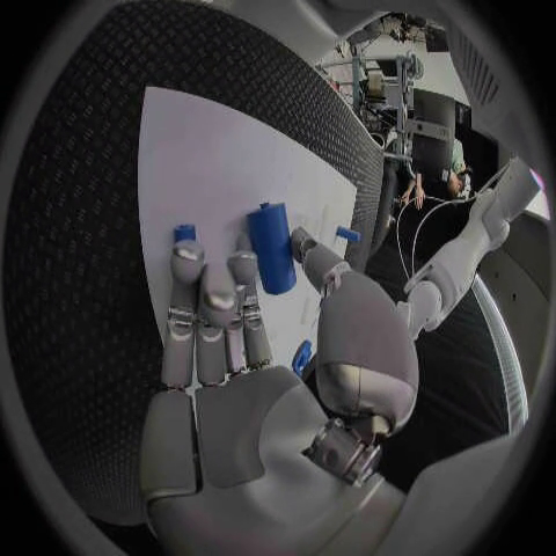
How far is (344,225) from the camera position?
304 millimetres

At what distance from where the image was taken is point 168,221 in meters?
0.09

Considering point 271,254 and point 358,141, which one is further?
point 358,141

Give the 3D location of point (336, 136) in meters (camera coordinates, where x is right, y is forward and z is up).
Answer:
(0.099, 0.199, 0.182)

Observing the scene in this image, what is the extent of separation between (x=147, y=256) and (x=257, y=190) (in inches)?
3.96

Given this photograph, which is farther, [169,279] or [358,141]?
[358,141]

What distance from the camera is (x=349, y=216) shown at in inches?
12.33

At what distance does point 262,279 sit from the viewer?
14.3 centimetres

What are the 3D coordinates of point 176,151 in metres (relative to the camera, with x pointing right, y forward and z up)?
(-0.064, 0.076, 0.066)

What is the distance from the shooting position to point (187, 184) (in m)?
0.09

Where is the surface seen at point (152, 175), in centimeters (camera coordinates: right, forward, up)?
(-7.7, 7.1, 5.1)

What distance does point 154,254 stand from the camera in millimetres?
86

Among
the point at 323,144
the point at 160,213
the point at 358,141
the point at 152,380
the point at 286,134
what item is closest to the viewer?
the point at 160,213

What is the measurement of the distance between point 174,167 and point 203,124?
1.27 inches

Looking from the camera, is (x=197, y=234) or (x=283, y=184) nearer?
(x=197, y=234)

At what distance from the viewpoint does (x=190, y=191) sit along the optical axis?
0.09 meters

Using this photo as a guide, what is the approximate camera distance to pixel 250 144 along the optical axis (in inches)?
4.44

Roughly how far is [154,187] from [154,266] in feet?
0.14

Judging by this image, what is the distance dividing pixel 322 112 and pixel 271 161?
117 mm

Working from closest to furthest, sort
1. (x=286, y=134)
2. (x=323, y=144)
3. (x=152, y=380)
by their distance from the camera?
(x=152, y=380) → (x=286, y=134) → (x=323, y=144)

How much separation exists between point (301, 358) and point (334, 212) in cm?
24.4

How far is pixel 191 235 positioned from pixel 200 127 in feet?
0.20

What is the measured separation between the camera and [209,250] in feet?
0.39
